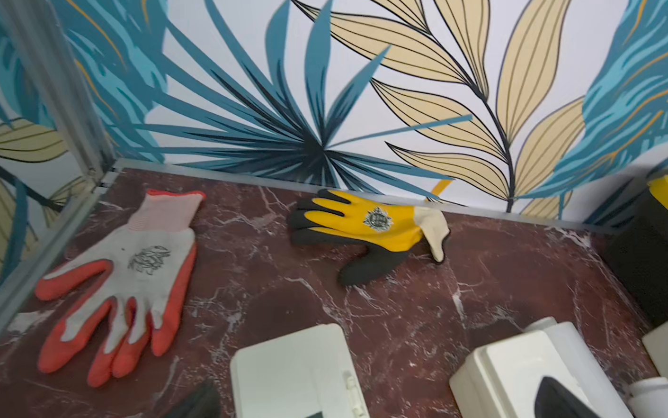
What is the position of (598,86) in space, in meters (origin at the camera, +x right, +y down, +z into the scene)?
(0.370, -0.160, 0.400)

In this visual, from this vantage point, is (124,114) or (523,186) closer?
(124,114)

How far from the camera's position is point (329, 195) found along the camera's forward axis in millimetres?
474

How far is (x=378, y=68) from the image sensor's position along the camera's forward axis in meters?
0.406

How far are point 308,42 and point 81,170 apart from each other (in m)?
0.358

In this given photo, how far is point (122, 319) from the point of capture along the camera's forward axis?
33.0 cm

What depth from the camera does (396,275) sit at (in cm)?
42.0

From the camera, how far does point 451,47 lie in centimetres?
38.1

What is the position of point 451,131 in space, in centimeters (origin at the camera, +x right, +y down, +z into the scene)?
(17.9, -10.8, 45.9)

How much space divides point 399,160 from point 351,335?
0.858 ft

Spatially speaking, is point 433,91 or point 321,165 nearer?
point 433,91

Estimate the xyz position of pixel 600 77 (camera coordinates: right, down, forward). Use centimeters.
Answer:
(36.4, -16.8, 39.1)

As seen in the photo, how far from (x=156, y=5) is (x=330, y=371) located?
402mm

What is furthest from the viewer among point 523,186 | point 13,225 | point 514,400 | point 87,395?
point 523,186

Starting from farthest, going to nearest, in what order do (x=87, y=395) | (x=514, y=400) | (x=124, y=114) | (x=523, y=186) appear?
(x=523, y=186) > (x=124, y=114) > (x=87, y=395) > (x=514, y=400)

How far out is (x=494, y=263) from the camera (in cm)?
45.2

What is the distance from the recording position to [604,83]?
39.5cm

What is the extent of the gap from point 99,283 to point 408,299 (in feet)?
1.105

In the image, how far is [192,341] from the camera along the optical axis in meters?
0.343

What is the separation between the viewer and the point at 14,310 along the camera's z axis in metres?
0.352

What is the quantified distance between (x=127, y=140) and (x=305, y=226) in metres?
0.293

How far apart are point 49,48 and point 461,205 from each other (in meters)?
0.590
